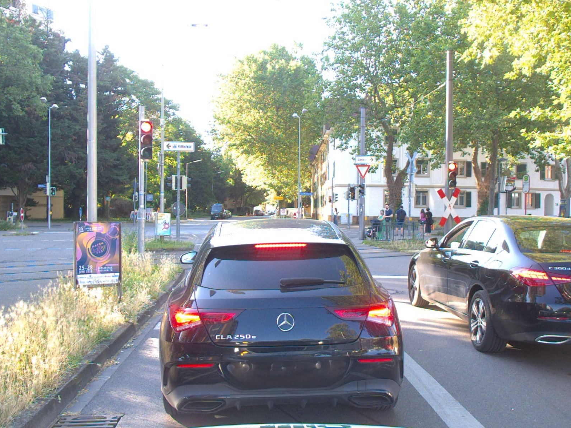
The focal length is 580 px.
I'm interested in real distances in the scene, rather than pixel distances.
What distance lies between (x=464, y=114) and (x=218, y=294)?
32305 millimetres

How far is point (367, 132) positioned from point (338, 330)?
4600cm

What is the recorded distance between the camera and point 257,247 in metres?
4.04

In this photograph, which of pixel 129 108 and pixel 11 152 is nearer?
pixel 11 152

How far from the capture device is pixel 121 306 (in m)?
7.62

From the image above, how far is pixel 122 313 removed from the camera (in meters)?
7.38

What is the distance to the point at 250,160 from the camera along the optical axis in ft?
220

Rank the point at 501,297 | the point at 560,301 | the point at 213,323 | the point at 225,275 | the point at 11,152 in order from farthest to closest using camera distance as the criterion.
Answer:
the point at 11,152
the point at 501,297
the point at 560,301
the point at 225,275
the point at 213,323

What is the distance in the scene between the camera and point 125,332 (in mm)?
6778

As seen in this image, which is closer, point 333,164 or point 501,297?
point 501,297

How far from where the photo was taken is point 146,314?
8.01 meters

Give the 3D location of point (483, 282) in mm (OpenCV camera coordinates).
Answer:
(2123, 701, 6242)

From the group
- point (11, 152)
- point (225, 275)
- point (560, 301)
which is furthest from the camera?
point (11, 152)

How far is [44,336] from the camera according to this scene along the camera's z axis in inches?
232

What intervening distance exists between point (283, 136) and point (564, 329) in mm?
58001

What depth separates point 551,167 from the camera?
63122mm

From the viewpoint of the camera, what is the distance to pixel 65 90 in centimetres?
5886

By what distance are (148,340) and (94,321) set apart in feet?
3.08

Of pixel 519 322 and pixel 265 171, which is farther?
pixel 265 171

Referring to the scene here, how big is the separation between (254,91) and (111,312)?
56097 mm

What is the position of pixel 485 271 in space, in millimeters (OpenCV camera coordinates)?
(2194, 601, 6363)

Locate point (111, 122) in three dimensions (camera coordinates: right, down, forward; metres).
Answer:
(-18.64, -9.29, 61.33)

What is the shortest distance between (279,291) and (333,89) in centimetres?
3941
